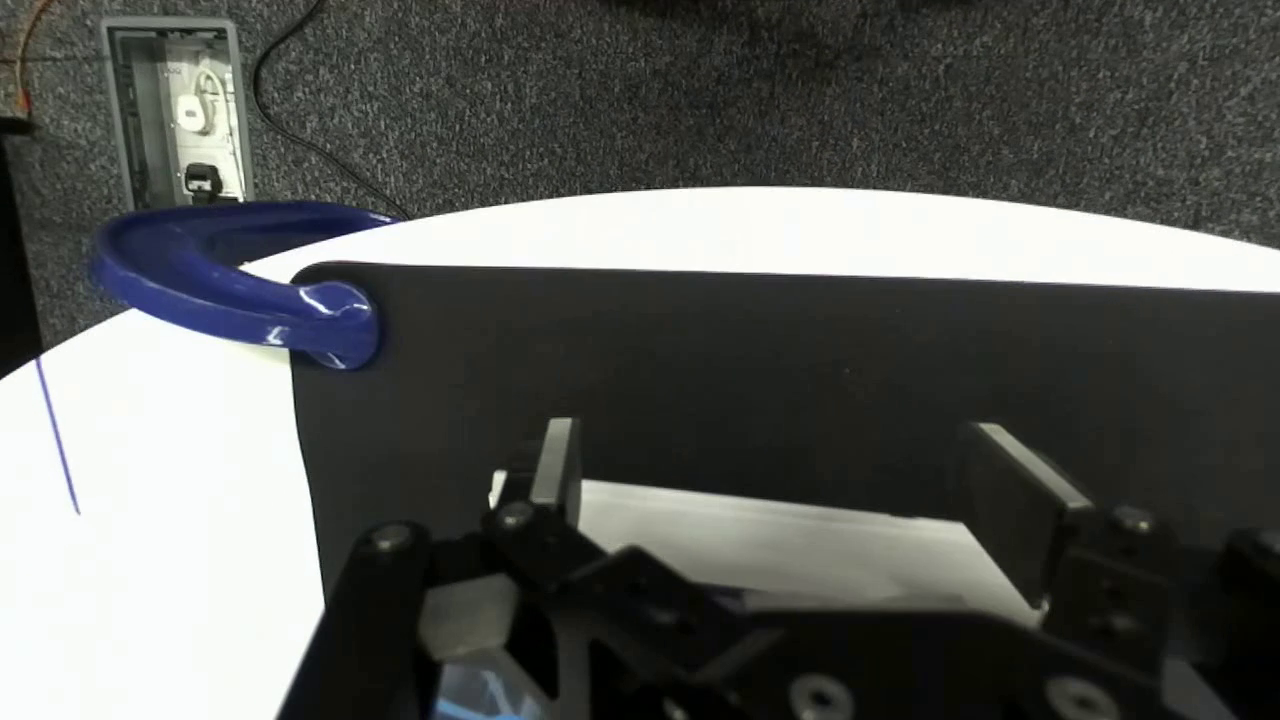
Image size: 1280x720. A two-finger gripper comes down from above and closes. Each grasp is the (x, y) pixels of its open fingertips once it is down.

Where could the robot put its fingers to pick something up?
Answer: [[231, 342], [241, 234]]

